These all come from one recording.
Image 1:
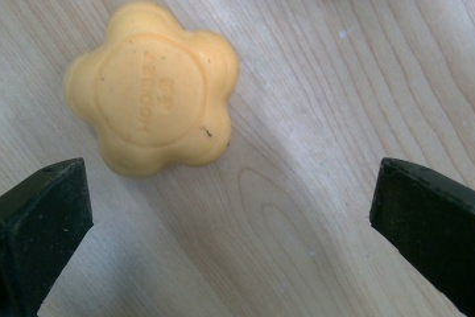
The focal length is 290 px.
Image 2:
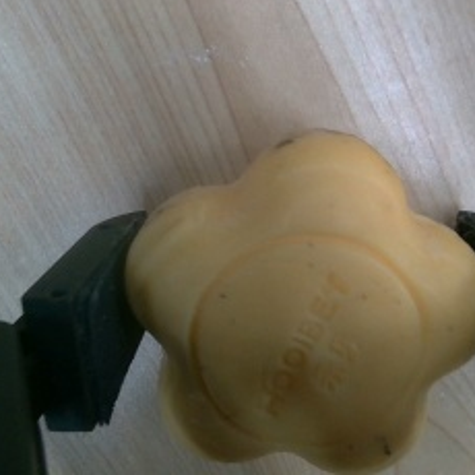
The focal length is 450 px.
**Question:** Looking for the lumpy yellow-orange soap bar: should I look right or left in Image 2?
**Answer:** right

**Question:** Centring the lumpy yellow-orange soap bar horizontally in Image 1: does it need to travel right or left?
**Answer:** right

